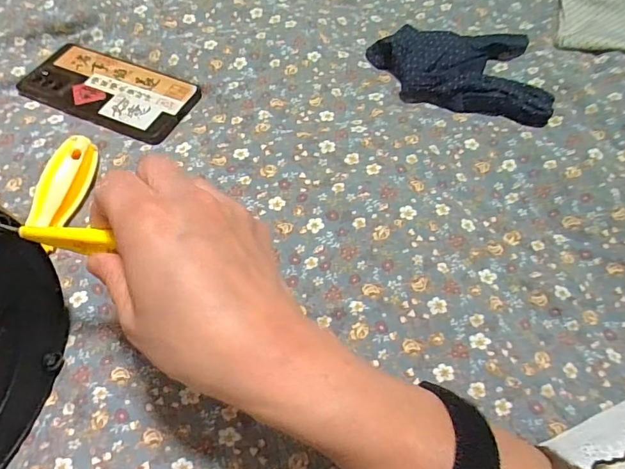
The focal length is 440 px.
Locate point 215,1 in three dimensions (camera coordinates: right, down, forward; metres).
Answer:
(-0.099, -0.238, 0.459)

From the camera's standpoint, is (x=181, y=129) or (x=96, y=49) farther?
(x=96, y=49)

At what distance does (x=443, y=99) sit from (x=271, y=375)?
0.317 metres

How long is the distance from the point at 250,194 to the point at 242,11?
22.2 centimetres

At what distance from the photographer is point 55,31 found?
1.491 feet

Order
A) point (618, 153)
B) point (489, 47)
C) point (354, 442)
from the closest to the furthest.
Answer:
point (354, 442)
point (618, 153)
point (489, 47)

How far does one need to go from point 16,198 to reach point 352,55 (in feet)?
1.056

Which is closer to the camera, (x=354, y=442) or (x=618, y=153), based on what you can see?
(x=354, y=442)

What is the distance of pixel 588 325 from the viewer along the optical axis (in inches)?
12.75

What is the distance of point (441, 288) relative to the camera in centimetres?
31.5

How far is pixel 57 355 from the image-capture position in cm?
29.4

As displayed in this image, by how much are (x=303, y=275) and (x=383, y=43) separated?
237 mm

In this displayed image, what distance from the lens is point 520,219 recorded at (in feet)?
1.165

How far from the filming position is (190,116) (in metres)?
0.402

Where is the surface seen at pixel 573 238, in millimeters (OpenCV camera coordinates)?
(202, 3, 350)

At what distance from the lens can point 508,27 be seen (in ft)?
1.506

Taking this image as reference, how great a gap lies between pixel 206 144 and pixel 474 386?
27.6 cm

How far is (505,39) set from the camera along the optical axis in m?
0.443

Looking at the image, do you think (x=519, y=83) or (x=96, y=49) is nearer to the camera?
(x=519, y=83)

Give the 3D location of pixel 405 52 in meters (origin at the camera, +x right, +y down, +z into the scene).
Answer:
(0.084, -0.165, 0.410)

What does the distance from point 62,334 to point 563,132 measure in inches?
16.73

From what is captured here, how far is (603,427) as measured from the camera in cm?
29.2

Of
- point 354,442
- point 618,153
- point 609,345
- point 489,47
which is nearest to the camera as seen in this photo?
point 354,442
